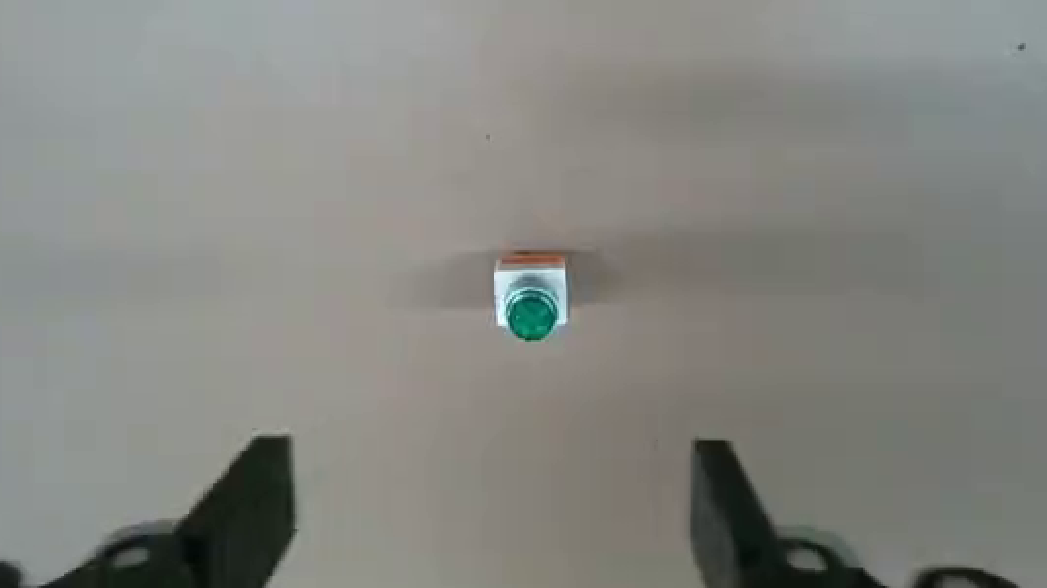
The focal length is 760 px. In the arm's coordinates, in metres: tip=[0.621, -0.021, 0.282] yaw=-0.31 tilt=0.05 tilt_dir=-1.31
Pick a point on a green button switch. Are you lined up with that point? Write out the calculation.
Green button switch: pixel (530, 307)
Going straight down, the gripper lands at: (517, 219)
Error right in the picture: about 0.007 m
Error up in the picture: about -0.031 m
Picture right, in the arm's axes = (cos(yaw), sin(yaw)) = (cos(-0.31), sin(-0.31)) = (0.952, -0.305)
Picture up, in the arm's axes = (-sin(yaw), cos(yaw)) = (0.305, 0.952)
Move = error right * picture right + error up * picture up = 0.007 * (0.952, -0.305) + (-0.031) * (0.305, 0.952) = (-0.003, -0.032) m
Goal = tip + move = (0.621, -0.021) + (-0.003, -0.032) = (0.618, -0.053) m
Length of the move = sqrt((-0.003)^2 + (-0.032)^2) = 0.032 m
Lined up (within 0.02 m)? 0.032 >= 0.02, so no
